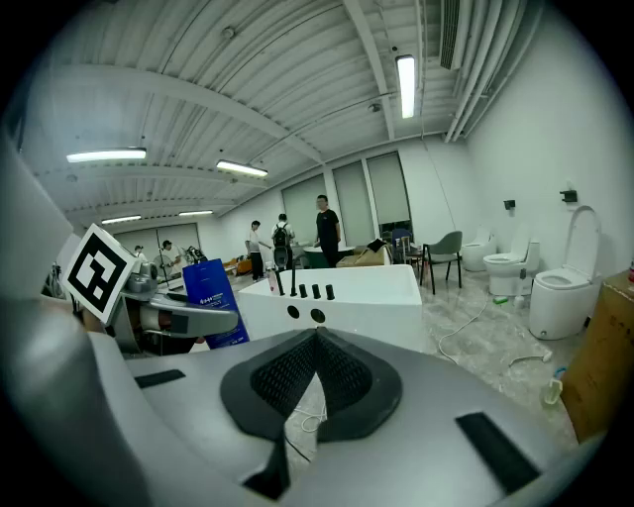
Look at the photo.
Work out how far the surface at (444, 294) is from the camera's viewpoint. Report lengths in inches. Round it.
Around 60 inches
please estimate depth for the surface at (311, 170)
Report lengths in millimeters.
Around 3757 millimeters
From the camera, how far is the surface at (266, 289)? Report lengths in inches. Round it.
Around 50 inches
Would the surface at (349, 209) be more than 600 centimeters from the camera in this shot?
No
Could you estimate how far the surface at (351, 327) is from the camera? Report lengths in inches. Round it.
Around 32 inches
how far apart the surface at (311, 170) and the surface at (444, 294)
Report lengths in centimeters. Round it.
Around 397 centimeters
